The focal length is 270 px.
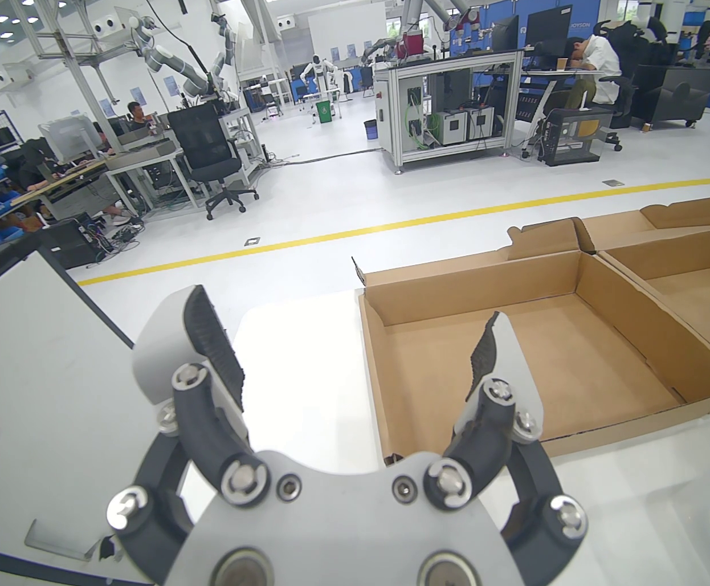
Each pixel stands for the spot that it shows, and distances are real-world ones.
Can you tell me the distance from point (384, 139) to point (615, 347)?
327.9cm

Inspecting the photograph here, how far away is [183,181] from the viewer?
9.556ft

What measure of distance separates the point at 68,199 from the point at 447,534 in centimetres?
400.2

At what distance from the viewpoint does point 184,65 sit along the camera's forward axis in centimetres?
253.1

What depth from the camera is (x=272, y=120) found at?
5750 millimetres

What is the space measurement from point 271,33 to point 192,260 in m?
5.645

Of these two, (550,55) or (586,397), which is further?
(550,55)

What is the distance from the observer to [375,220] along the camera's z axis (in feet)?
7.273

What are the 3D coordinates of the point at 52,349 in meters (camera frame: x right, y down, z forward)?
(-0.446, 0.082, 0.358)

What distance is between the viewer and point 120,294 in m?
1.980

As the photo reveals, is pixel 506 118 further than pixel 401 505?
Yes

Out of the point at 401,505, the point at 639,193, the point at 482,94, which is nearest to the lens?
the point at 401,505

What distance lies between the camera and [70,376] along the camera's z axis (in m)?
0.379

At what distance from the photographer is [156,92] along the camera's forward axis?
379.7 cm

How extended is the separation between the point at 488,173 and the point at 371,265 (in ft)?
5.595

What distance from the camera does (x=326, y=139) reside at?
4.417 m

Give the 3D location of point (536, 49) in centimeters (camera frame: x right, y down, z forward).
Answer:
(167.4, -224.2, 238.0)

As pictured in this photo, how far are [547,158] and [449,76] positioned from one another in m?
1.312

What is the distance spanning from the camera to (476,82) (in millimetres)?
3249

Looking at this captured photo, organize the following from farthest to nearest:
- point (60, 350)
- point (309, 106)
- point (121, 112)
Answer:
1. point (309, 106)
2. point (121, 112)
3. point (60, 350)

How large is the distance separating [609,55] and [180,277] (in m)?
4.210

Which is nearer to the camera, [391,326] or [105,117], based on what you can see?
[391,326]

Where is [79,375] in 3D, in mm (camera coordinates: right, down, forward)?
(-440, 131, 394)
